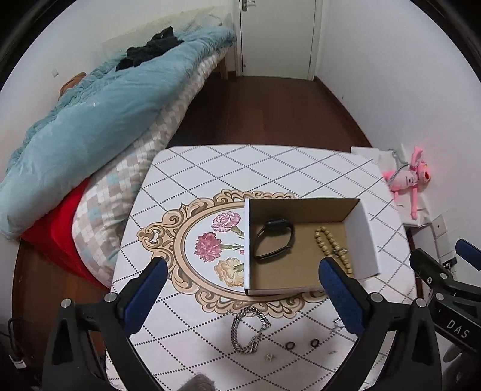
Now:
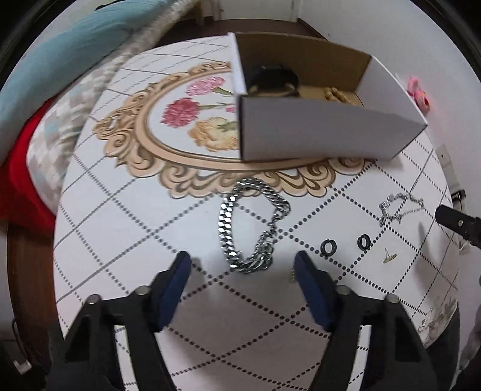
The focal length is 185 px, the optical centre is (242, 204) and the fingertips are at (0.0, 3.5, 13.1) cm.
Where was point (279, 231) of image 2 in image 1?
[262, 336]
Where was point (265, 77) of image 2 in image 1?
[270, 226]
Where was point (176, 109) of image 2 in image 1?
[205, 243]
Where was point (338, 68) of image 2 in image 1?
[330, 212]
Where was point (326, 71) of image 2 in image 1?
[319, 214]
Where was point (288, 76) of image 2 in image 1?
[287, 224]
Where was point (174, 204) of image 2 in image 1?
[205, 314]
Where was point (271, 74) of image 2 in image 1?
[274, 225]
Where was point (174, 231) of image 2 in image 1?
[204, 329]
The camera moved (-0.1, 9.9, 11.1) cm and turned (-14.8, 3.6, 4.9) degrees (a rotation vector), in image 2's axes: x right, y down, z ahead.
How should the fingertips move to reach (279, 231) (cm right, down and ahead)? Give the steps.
Match in image 1: (262, 336)
Lens distortion: too large to triangulate
Depth ~ 13.7 cm
Right of the camera = (x - centre x) * depth / focal length = (279 - 242) * 13.7 / 185 = 2.7 cm
Down from the camera = (y - centre y) * depth / focal length = (231 - 204) * 13.7 / 185 = 2.0 cm
From the fingertips = (right, down, depth) - fingertips = (2.7, 2.0, 13.7) - (0.0, 3.5, 13.1) = (2.7, -1.5, 0.6) cm
Between the fingers? maybe
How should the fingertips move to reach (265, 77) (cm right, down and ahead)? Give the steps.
Match in image 1: (270, 226)
Lens distortion: too large to triangulate
Depth ~ 16.7 cm
Right of the camera ~ 2.6 cm
Down from the camera ~ -13.9 cm
From the fingertips = (right, down, depth) - fingertips = (2.6, -13.9, 16.7) - (0.0, 3.5, 13.1) = (2.6, -17.4, 3.6) cm
Between the fingers? no
